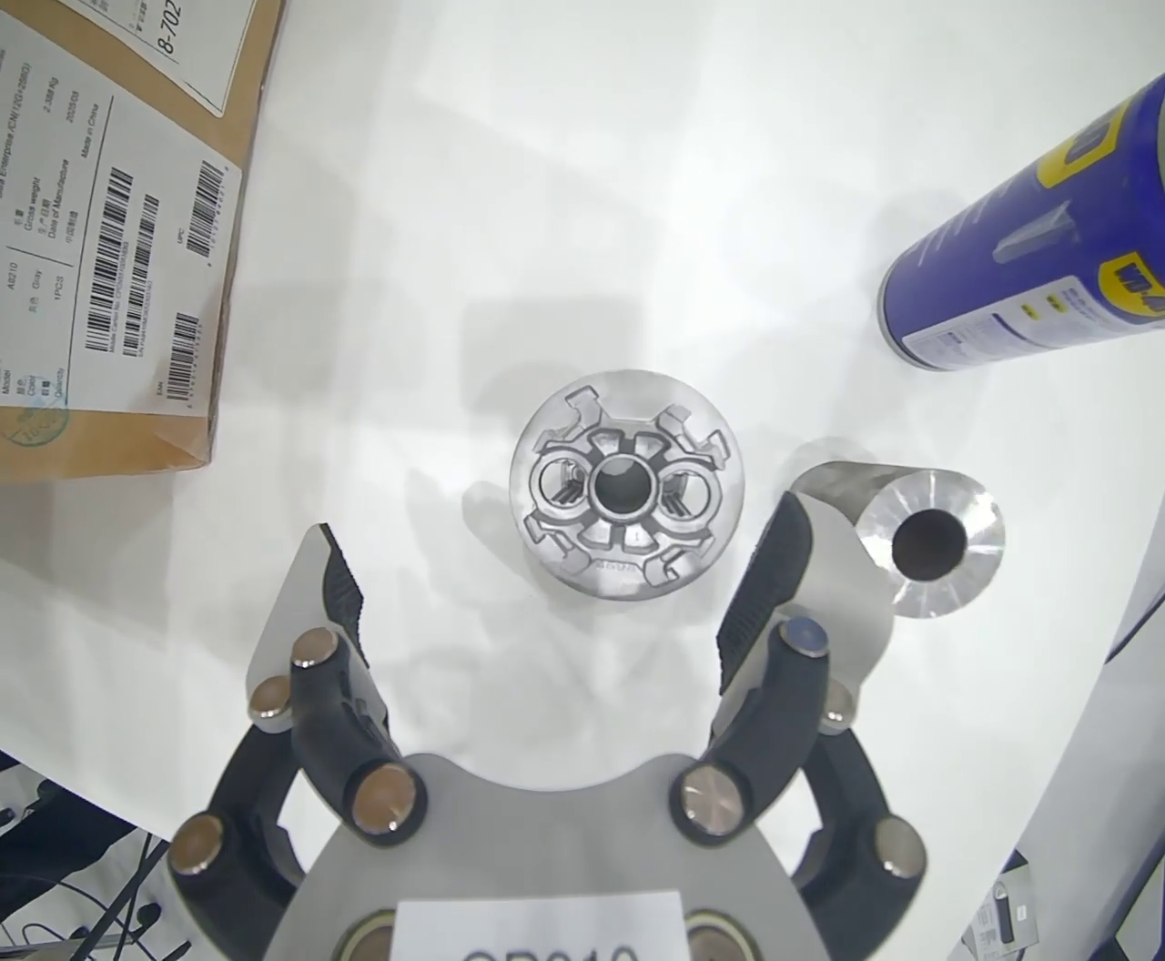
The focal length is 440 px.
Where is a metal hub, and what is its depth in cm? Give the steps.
Pixel: (624, 505)
Edges: (510, 485), (743, 485)
Apparent span = 743 − 510 = 233 px
Physical span ≈ 5.7 cm
Distance = focal length × physical span ÷ apparent span = 440 × 5.7 ÷ 233 = 10.8 cm
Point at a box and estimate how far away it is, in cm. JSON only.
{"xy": [127, 105], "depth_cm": 12.3}
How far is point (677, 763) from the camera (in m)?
0.063
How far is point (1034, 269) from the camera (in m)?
0.083
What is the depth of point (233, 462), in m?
0.188
